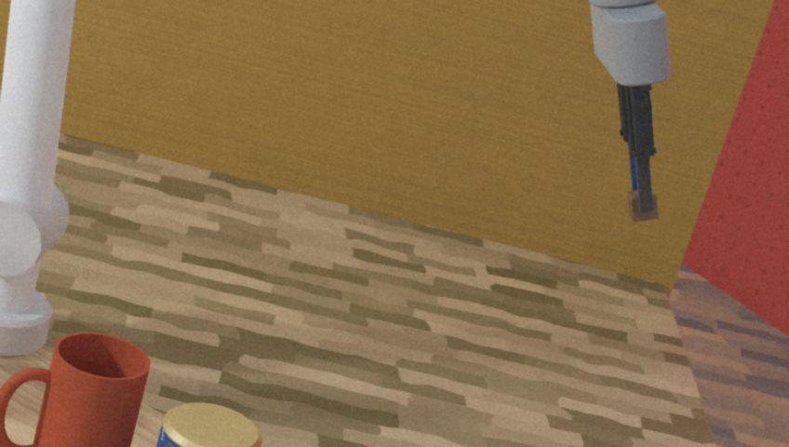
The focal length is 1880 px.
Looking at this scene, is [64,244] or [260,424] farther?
[64,244]

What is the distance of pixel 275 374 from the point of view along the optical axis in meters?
1.705

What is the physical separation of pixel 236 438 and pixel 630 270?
91.0cm

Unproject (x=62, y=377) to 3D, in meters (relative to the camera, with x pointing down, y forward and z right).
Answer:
(0.113, 1.381, -0.244)

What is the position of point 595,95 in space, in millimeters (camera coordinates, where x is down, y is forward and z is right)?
(-143, 2091, 224)

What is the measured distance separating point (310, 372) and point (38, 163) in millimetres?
336

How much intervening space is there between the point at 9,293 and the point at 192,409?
0.293 meters

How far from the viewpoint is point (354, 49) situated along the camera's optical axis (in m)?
2.073

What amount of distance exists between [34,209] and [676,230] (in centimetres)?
85.7

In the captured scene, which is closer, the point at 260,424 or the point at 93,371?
the point at 93,371

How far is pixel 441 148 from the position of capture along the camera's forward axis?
2115mm

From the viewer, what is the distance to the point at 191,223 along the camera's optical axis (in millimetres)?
1973

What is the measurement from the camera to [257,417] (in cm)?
162.2

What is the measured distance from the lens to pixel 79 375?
137.3 cm

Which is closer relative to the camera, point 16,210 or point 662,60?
point 662,60

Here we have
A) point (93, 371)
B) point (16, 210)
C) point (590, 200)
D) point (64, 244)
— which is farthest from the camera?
point (590, 200)

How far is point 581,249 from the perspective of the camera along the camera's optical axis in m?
2.160

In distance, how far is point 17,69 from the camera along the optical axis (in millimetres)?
1522

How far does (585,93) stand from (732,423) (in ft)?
5.858

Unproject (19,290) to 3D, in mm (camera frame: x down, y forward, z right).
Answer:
(57, 1594, -319)

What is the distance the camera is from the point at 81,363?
1441 mm

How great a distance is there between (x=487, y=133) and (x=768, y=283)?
7.589ft

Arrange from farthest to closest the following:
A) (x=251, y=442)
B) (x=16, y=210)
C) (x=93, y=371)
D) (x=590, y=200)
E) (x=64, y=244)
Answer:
1. (x=590, y=200)
2. (x=64, y=244)
3. (x=16, y=210)
4. (x=93, y=371)
5. (x=251, y=442)
